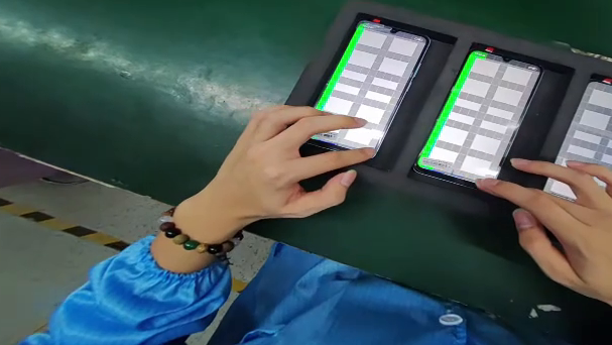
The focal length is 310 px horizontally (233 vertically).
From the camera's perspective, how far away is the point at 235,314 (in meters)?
0.51

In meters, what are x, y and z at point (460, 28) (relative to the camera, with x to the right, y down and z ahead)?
(0.143, -0.181, 0.251)

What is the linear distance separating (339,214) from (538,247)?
0.17 meters

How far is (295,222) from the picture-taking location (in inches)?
13.60

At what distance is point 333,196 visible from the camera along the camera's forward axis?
26.3 centimetres

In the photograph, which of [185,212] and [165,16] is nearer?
[185,212]

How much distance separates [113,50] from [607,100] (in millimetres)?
544

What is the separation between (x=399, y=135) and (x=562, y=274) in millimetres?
192

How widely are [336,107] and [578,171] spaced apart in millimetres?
215

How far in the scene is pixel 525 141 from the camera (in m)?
0.25

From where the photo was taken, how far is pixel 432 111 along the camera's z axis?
260mm

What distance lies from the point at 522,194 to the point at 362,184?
0.14 m

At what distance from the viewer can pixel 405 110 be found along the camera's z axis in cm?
28.3

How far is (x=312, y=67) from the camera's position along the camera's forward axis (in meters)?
0.29

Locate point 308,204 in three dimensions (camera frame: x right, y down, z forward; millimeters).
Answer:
(4, 32, 268)

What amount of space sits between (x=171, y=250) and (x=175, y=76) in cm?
24.7

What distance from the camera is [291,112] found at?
0.807ft

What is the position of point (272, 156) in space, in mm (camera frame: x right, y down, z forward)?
(-23, -17, 251)

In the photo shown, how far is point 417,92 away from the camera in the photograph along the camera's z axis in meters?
0.28
